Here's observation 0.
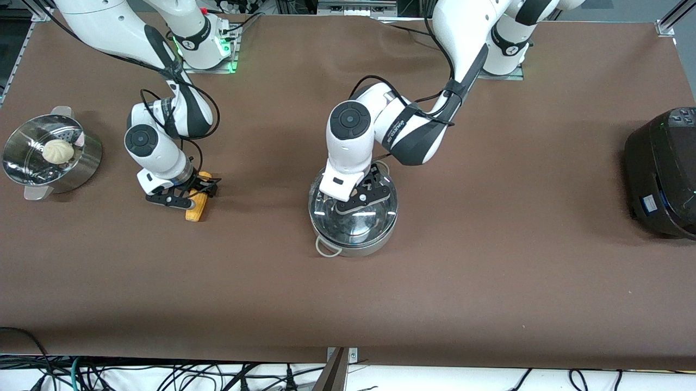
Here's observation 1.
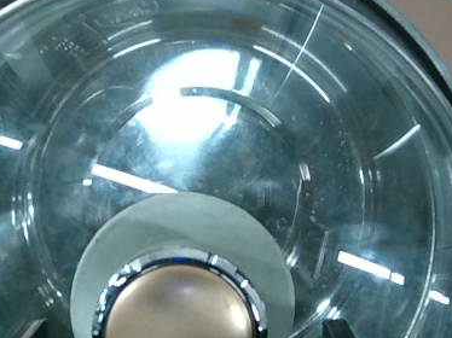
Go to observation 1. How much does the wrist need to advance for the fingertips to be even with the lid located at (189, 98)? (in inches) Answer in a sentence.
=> The lid located at (189, 98) lies ahead of the gripper tips, along the gripper axis, by 0.4 inches.
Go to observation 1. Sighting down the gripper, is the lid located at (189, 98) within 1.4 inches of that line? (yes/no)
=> No.
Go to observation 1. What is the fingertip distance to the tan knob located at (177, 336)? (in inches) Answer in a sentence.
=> The tan knob located at (177, 336) sits 1.7 inches from the gripper's fingertips.
